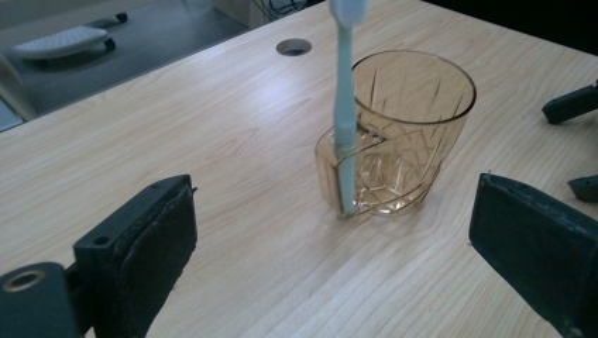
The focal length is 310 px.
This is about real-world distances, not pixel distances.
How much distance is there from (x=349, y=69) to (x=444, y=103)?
0.350ft

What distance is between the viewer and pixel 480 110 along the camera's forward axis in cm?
32.1

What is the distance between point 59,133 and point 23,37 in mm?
1123

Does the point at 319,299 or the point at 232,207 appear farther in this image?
the point at 232,207

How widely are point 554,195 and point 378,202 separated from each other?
15.2 centimetres

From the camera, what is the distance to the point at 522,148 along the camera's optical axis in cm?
28.4

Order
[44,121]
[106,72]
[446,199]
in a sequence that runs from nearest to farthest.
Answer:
1. [446,199]
2. [44,121]
3. [106,72]

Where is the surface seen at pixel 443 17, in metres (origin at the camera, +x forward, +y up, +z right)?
(0.460, 0.230, 0.218)

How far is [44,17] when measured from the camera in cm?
108.0

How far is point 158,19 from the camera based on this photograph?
1.87m

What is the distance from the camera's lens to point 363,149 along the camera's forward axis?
183mm

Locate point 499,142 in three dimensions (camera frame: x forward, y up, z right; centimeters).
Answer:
(28.9, 2.5, 19.1)

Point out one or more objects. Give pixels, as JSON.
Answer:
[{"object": "amber glass cup", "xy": [405, 133]}]

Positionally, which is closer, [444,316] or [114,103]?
[444,316]

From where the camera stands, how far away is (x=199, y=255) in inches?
8.99

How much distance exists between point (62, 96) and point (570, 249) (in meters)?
1.78

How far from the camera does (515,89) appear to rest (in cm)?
33.9

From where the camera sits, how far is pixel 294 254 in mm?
225
